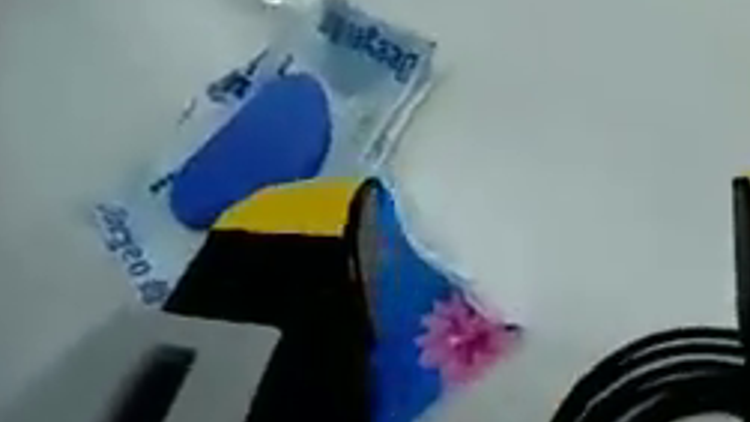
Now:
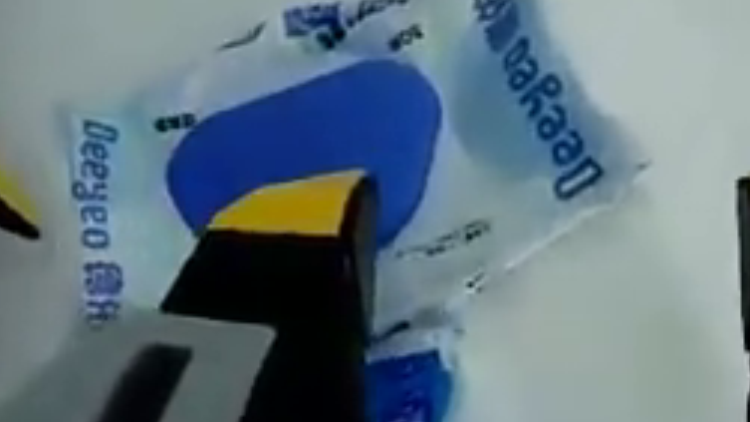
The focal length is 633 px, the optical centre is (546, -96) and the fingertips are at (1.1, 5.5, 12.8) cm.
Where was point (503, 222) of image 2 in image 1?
[378, 109]
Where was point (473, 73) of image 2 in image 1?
[333, 55]
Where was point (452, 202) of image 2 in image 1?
[348, 119]
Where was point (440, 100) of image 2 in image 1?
[319, 80]
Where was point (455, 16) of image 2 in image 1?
[310, 39]
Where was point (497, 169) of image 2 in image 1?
[364, 89]
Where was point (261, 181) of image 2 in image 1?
[250, 186]
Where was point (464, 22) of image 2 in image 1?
[317, 38]
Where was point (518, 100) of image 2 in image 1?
[360, 51]
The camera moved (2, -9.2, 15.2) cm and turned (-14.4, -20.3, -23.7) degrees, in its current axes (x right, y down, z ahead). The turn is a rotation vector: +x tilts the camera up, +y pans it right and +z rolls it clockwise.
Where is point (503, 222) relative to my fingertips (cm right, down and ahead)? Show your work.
In image 1: (378, 109)
Lens distortion: significant, but it mostly cancels in the depth
Without the rotation = (378, 109) rotated by (14.4, 20.3, 23.7) degrees = (572, -92)
Shift in y = -92 - 222 = -314 px
Pixels from centre = -92 - (-96) = 4 px
Depth = (focal length * move down - pixels from centre * move ahead) / shift = (633 * (-9.2) - 4 * 15.2) / (-314) = (-5823.6 - 60.8) / (-314) = -5884.4 / (-314) = 18.7 cm
Right of the camera ~ -1.4 cm
Down from the camera ~ 10.4 cm
From the fingertips = (right, down, depth) - fingertips = (-1.4, 10.4, 18.7) - (1.1, 5.5, 12.8) = (-2.5, 4.9, 5.9) cm
Between the fingers? no
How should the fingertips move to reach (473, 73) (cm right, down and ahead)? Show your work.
In image 1: (333, 55)
Lens distortion: significant, but it mostly cancels in the depth
Without the rotation = (333, 55) rotated by (14.4, 20.3, 23.7) degrees = (554, -154)
Shift in y = -154 - 73 = -227 px
Pixels from centre = -154 - (-96) = -58 px
Depth = (focal length * move down - pixels from centre * move ahead) / shift = (633 * (-9.2) - (-58) * 15.2) / (-227) = (-5823.6 - (-881.6)) / (-227) = -4942 / (-227) = 21.8 cm
Right of the camera ~ -2.6 cm
Down from the camera ~ 6.0 cm
From the fingertips = (right, down, depth) - fingertips = (-2.6, 6.0, 21.8) - (1.1, 5.5, 12.8) = (-3.7, 0.5, 9.0) cm
Between the fingers? no
